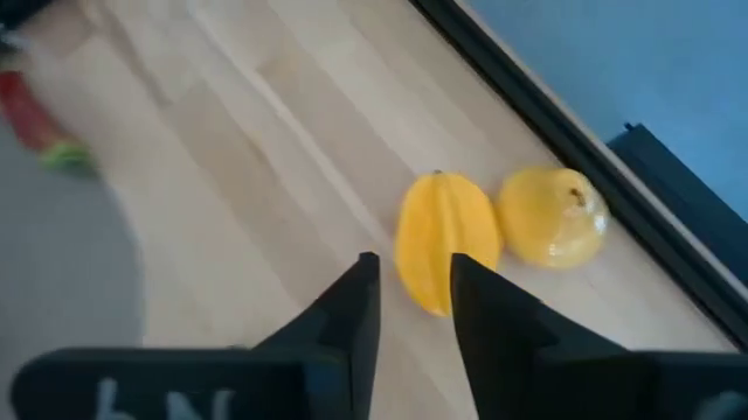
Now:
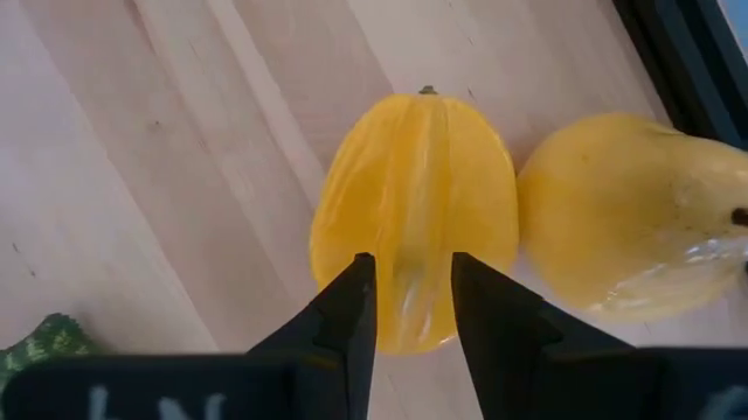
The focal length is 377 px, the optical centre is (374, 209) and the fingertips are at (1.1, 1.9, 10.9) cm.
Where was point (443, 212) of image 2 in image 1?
[459, 232]
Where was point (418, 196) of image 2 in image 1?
[445, 227]
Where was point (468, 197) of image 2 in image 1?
[469, 221]
